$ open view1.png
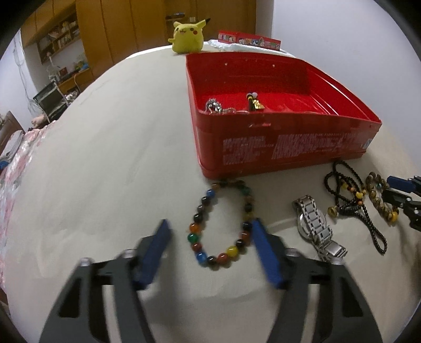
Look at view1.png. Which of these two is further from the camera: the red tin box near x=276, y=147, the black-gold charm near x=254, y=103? The black-gold charm sits farther back.
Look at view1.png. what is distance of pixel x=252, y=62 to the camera Somewhere near 244 mm.
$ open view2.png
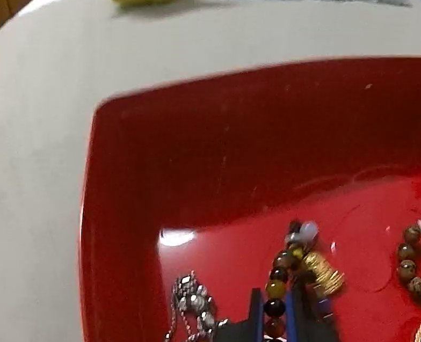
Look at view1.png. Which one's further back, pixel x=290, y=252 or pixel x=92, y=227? My answer is pixel x=92, y=227.
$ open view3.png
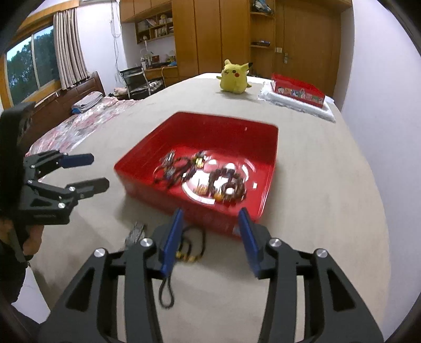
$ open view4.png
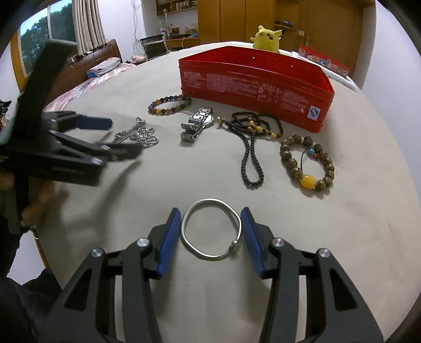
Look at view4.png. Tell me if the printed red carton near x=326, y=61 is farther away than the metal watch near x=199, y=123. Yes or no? yes
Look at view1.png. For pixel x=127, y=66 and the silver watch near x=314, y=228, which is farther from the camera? Pixel x=127, y=66 is further.
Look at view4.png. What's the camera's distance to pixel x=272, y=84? Approximately 181 mm.
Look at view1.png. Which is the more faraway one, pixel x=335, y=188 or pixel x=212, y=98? Pixel x=212, y=98 sits farther back.
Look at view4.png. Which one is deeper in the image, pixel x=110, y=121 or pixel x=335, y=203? That's pixel x=110, y=121.
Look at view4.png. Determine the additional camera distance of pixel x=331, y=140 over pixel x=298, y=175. Something like 47 mm.
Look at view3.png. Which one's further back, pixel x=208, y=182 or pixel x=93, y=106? Pixel x=93, y=106.
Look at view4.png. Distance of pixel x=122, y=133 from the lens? Approximately 198 mm.
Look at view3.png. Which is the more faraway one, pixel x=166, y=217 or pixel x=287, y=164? That would be pixel x=287, y=164.
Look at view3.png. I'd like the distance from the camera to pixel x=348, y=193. Depth: 258 mm.
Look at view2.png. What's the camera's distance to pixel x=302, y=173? About 214 mm from the camera.
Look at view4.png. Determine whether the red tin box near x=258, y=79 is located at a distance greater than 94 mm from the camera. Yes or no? yes
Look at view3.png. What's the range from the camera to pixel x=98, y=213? 249 mm from the camera.
